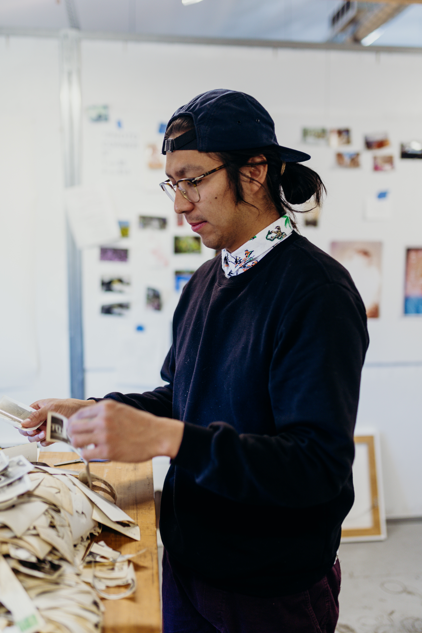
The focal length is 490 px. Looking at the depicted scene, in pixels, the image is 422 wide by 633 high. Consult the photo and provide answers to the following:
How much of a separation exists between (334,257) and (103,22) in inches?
71.2

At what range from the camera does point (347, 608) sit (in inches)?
81.9

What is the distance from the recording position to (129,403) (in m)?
1.18

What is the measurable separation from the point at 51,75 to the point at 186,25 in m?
0.97

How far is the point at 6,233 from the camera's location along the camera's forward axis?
7.55ft

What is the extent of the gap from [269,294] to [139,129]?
1.73 meters

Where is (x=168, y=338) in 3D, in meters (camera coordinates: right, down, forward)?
(-0.22, 0.11, 2.48)

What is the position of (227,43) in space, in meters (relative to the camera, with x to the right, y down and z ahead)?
(0.08, -1.32, 2.36)

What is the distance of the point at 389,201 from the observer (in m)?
2.57

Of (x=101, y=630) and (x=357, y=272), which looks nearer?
(x=101, y=630)

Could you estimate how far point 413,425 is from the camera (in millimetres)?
2720

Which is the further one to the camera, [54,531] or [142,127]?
[142,127]

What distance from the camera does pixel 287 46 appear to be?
2.41 m

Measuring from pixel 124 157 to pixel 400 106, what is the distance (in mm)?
1443

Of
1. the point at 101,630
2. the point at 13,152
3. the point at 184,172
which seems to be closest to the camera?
the point at 101,630

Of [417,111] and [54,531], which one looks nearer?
[54,531]

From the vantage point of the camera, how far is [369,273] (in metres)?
2.59

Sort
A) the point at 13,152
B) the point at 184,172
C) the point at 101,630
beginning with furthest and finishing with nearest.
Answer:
1. the point at 13,152
2. the point at 184,172
3. the point at 101,630

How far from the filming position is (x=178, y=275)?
2459 millimetres

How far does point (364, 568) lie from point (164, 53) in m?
2.68

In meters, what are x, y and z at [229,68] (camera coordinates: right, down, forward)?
(0.09, -1.21, 2.39)

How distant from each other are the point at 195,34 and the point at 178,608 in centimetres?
291

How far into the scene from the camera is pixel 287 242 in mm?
985
